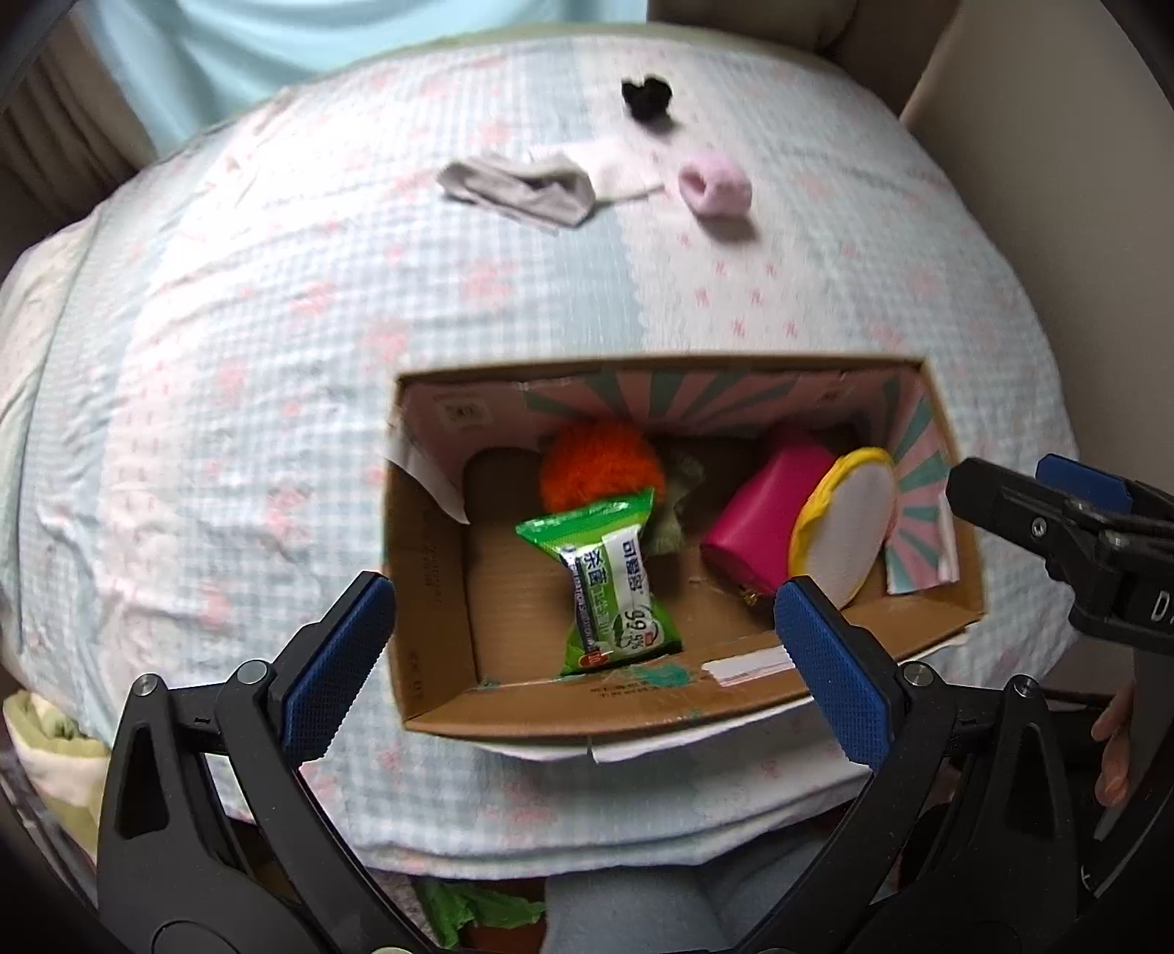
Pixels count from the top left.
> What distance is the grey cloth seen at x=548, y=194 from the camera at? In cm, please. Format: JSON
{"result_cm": 36.4}
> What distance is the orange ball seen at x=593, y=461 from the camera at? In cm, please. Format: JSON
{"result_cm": 24.2}
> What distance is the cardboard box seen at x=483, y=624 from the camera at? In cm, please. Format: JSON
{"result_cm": 26.2}
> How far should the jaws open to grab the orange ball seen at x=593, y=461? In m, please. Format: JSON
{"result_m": 0.043}
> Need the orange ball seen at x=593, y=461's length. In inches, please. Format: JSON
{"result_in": 2.6}
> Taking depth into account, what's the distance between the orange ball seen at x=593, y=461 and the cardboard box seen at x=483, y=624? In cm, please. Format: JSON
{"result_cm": 12.4}
